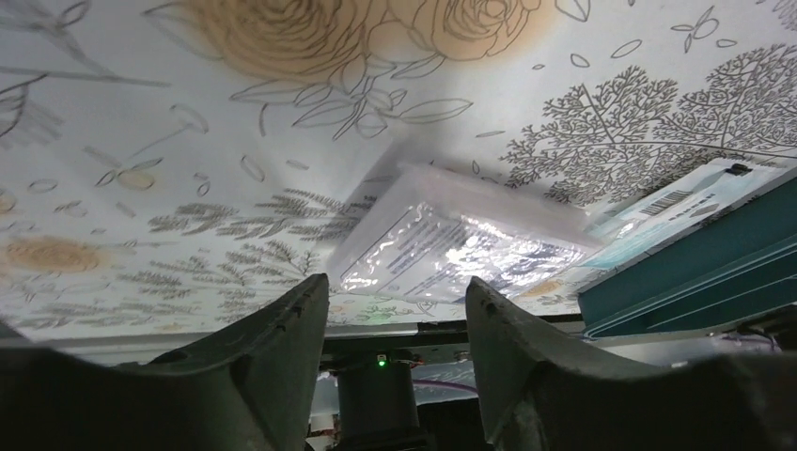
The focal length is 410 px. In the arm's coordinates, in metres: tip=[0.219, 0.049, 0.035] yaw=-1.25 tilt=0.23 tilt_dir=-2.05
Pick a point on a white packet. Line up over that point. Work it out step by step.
White packet: pixel (452, 227)
Going straight down, the gripper lands at: (391, 263)
Offset right in the image: about 0.021 m
Offset up in the image: about 0.021 m
Image right, in the arm's axes = (cos(yaw), sin(yaw)) = (cos(-1.25), sin(-1.25)) = (0.315, -0.949)
Image up, in the arm's axes = (-sin(yaw), cos(yaw)) = (0.949, 0.315)
Move = offset right * image right + offset up * image up = 0.021 * (0.315, -0.949) + 0.021 * (0.949, 0.315) = (0.027, -0.013) m
Goal = tip + move = (0.219, 0.049) + (0.027, -0.013) = (0.246, 0.036) m
Length of the move = sqrt(0.027^2 + (-0.013)^2) = 0.030 m
Already lined up (within 0.02 m)? 0.030 >= 0.02, so no
